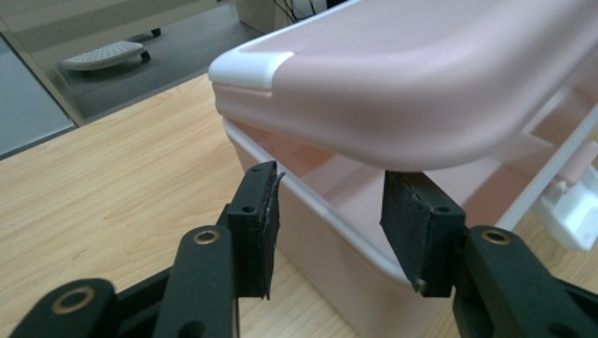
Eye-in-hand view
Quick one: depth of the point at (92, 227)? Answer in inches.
12 in
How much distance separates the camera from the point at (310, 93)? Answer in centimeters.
9 cm
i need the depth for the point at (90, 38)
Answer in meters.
1.20 m
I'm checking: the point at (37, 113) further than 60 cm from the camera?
Yes
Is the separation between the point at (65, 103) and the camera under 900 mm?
No
